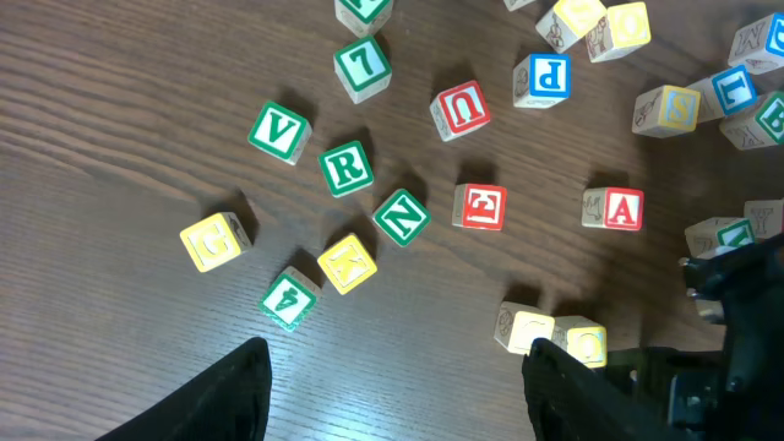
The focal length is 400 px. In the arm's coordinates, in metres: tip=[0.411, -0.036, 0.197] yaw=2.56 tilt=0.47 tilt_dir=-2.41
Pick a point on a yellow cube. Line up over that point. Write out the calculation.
Yellow cube: pixel (347, 263)
Going straight down, the gripper lands at: (360, 271)
Gap right in the picture ~ -0.008 m
Gap up in the picture ~ 0.005 m
Picture right, in the arm's axes = (cos(yaw), sin(yaw)) = (cos(2.56), sin(2.56)) = (-0.836, 0.549)
Picture up, in the arm's axes = (-sin(yaw), cos(yaw)) = (-0.549, -0.836)
Move = gap right * picture right + gap up * picture up = -0.008 * (-0.836, 0.549) + 0.005 * (-0.549, -0.836) = (0.004, -0.009) m
New position = tip + move = (0.411, -0.036) + (0.004, -0.009) = (0.415, -0.045) m
Length of the move = sqrt(0.004**2 + (-0.009)**2) = 0.010 m
Lined up before the move (within 0.02 m)? 0.010 < 0.02, so yes
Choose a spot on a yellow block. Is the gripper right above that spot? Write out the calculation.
Yellow block: pixel (621, 17)
Going straight down, the gripper lands at: (360, 271)
Gap right in the picture ~ 0.185 m
Gap up in the picture ~ 0.180 m
Picture right, in the arm's axes = (cos(yaw), sin(yaw)) = (cos(2.56), sin(2.56)) = (-0.836, 0.549)
Picture up, in the arm's axes = (-sin(yaw), cos(yaw)) = (-0.549, -0.836)
Move = gap right * picture right + gap up * picture up = 0.185 * (-0.836, 0.549) + 0.180 * (-0.549, -0.836) = (-0.253, -0.049) m
New position = tip + move = (0.411, -0.036) + (-0.253, -0.049) = (0.158, -0.085) m
Length of the move = sqrt((-0.253)**2 + (-0.049)**2) = 0.258 m
Lined up (within 0.02 m)? 0.258 >= 0.02, so no
